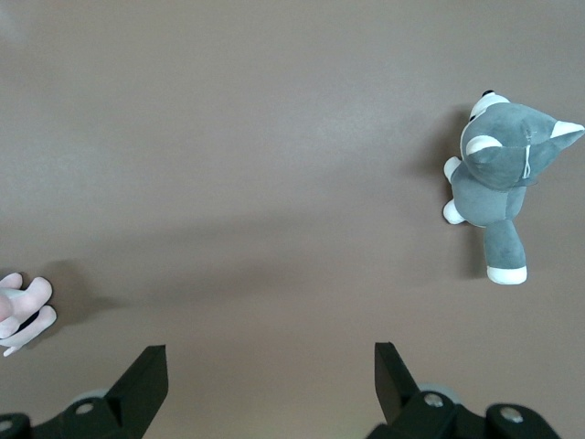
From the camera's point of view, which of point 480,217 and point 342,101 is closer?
point 480,217

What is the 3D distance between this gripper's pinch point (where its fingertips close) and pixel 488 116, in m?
0.44

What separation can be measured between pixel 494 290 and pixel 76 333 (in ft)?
2.50

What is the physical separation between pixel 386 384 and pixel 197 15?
61.3cm

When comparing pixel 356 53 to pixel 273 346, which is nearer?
pixel 356 53

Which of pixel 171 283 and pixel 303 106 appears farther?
pixel 171 283

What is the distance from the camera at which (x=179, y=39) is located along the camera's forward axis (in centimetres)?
56.9

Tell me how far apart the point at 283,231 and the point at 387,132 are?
0.790 ft

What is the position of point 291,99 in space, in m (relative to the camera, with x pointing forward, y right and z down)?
(0.580, -0.006, -0.200)

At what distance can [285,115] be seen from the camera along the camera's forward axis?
58.4 centimetres

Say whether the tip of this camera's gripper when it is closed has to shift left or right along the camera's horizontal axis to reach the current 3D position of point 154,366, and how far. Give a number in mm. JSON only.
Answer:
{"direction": "left", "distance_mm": 43}

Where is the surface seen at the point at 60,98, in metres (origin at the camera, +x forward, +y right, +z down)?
(0.586, -0.392, -0.205)

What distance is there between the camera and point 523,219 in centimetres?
60.1

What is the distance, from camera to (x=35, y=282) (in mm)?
613

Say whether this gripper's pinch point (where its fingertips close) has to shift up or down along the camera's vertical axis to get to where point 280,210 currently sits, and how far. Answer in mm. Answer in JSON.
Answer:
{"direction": "up", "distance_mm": 77}

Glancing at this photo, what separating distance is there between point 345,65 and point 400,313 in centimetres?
43.5

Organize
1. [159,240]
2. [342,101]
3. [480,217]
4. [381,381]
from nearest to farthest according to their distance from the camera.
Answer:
[381,381], [480,217], [342,101], [159,240]

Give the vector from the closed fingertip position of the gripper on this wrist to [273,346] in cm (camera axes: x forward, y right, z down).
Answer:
(48.2, -2.8, 16.9)

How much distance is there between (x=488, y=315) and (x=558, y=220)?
20.1 centimetres

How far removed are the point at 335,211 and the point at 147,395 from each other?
1.640ft

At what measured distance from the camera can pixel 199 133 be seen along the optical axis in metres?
0.59

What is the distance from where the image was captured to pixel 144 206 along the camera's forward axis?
0.61 metres

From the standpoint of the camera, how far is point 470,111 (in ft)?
1.89

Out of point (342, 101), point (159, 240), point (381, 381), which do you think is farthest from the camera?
point (159, 240)

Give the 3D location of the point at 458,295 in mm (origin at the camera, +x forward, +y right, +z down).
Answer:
(625, 291, 133)

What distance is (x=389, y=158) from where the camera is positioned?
0.59m

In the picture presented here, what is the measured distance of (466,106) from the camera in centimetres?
57.6
